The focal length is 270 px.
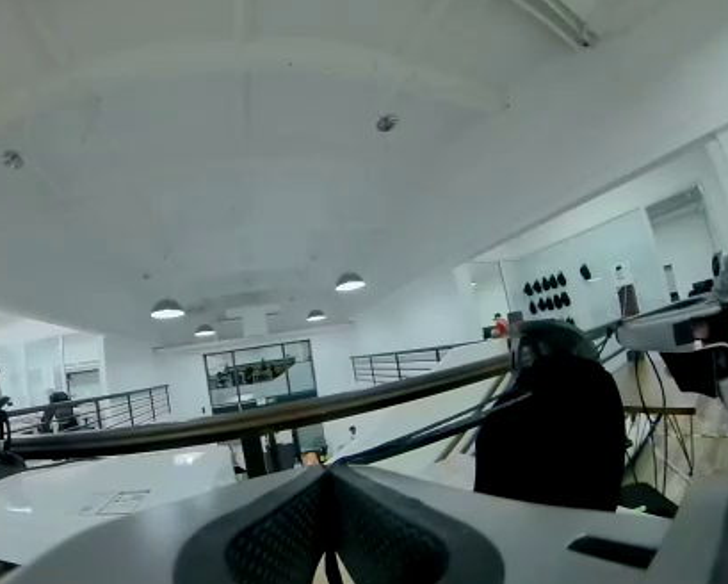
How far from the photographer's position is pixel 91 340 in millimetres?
3393

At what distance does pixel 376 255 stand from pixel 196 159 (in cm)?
366.5

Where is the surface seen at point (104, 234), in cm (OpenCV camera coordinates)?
(-336.1, -92.3, 261.0)

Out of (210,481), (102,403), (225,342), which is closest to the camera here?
(210,481)

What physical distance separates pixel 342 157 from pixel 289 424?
3.19 meters

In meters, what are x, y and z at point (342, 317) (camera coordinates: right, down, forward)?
(-0.566, 0.688, 7.186)

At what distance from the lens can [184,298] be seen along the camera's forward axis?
4782 millimetres

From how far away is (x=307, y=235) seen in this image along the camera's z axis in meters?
4.45

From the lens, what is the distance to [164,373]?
17.399ft

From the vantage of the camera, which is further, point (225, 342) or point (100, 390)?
point (225, 342)

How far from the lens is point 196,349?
18.880ft

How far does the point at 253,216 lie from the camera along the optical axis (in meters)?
3.65

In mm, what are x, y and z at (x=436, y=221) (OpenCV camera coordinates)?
(1102, -1067, 4083)

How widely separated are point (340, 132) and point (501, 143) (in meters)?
1.83

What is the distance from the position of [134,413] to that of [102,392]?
88.5cm

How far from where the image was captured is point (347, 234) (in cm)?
469.6

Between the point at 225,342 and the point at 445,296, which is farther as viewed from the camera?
the point at 225,342

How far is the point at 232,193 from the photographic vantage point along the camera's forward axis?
312.0cm

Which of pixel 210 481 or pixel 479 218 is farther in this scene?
pixel 479 218

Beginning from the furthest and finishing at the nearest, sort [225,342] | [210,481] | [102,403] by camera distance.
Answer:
[225,342], [102,403], [210,481]

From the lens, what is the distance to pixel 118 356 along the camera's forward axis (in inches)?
151.06

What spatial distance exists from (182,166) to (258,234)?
65.62 inches

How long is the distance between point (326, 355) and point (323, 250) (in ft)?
10.03
